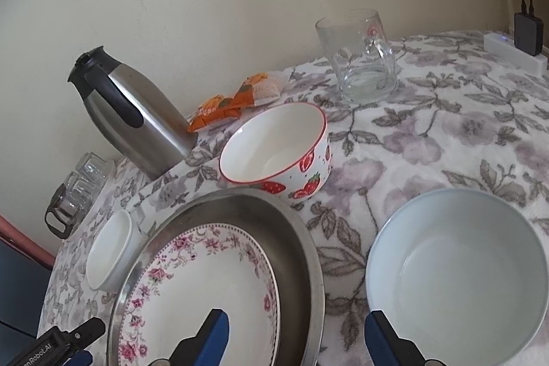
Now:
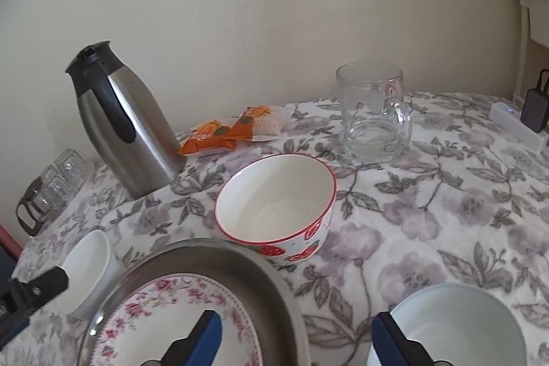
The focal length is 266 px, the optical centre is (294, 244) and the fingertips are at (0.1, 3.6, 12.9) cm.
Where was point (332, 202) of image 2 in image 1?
[325, 136]
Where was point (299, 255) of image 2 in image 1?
[302, 191]
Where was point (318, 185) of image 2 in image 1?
[314, 127]
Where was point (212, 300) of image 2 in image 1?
[227, 245]
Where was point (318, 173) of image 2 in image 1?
[310, 114]
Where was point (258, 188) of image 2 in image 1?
[260, 143]
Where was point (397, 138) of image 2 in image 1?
[388, 75]
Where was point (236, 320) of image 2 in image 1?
[251, 256]
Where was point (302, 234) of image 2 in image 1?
[296, 165]
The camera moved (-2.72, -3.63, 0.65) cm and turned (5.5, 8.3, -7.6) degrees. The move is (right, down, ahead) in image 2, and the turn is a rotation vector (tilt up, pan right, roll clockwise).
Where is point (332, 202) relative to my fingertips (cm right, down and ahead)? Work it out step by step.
Match in image 1: (325, 136)
Lens distortion: small
With the camera's turn undone = (325, 136) rotated by (-5.5, -8.3, 7.6) degrees = (298, 168)
Shift in x = 298 - 332 = -34 px
Pixels from centre = 298 - 294 = 4 px
Depth = (focal length * move right - pixels from centre * move ahead) / shift = (266 * (-2.72) - 4 * 0.65) / (-34) = (-723.52 - 2.6) / (-34) = -726.12 / (-34) = 21.4 cm
Right of the camera = (x - centre x) * depth / focal length = (332 - 294) * 21.4 / 266 = 3.1 cm
Down from the camera = (y - centre y) * depth / focal length = (202 - 244) * 21.4 / 266 = -3.4 cm
Offset = (right, down, depth) - fingertips = (3.1, -3.4, 21.4) - (0.1, 3.6, 12.9) = (3.0, -7.0, 8.5) cm
Would closing now pinch that exact spot? no
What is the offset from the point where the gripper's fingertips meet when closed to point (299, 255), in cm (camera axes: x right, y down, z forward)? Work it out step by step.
Match in image 1: (302, 191)
Lens distortion: small
With the camera's turn undone = (302, 191) rotated by (-5.5, -8.3, 7.6) degrees = (269, 216)
Shift in y = 216 - 255 = -39 px
Pixels from centre = 216 - 244 = -28 px
Depth = (focal length * move down - pixels from centre * move ahead) / shift = (266 * (-3.63) - (-28) * 0.65) / (-39) = (-965.58 - (-18.2)) / (-39) = -947.38 / (-39) = 24.3 cm
Right of the camera = (x - centre x) * depth / focal length = (299 - 294) * 24.3 / 266 = 0.5 cm
Down from the camera = (y - centre y) * depth / focal length = (255 - 244) * 24.3 / 266 = 1.0 cm
Offset = (right, down, depth) - fingertips = (0.5, 1.0, 24.3) - (0.1, 3.6, 12.9) = (0.4, -2.6, 11.4) cm
Would closing now pinch that exact spot? no
